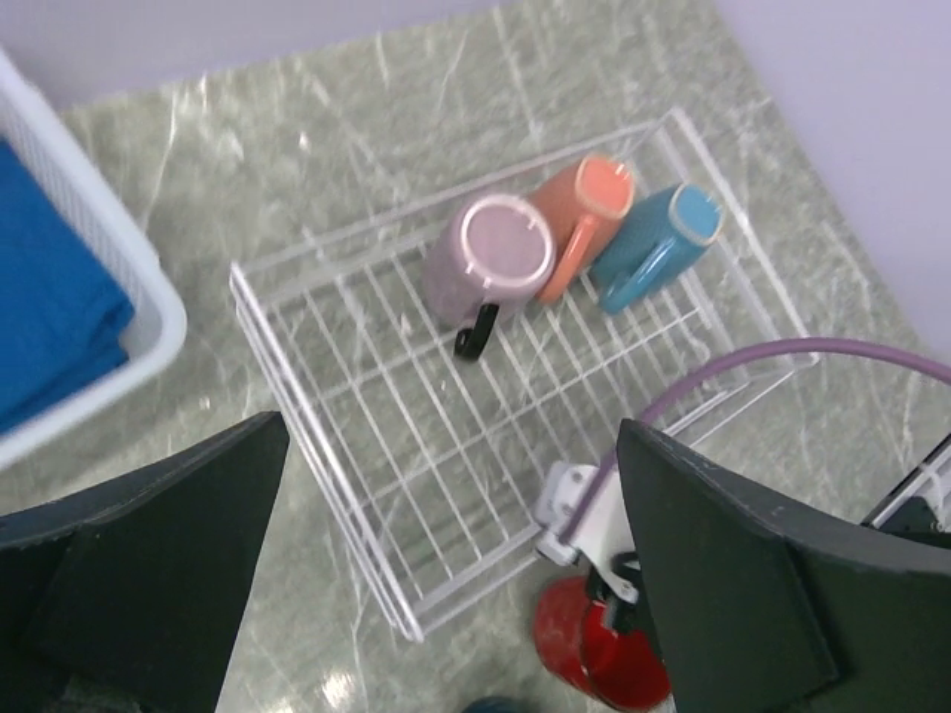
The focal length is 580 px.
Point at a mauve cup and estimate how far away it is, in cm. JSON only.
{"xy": [491, 260], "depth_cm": 41.6}
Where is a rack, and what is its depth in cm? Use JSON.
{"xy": [431, 449], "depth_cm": 50.3}
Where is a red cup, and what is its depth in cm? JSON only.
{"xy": [612, 667], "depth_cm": 44.4}
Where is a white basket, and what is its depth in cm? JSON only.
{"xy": [48, 149], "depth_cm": 36.8}
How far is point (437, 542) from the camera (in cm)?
48.6
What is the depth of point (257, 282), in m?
0.49
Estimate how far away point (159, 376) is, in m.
0.45
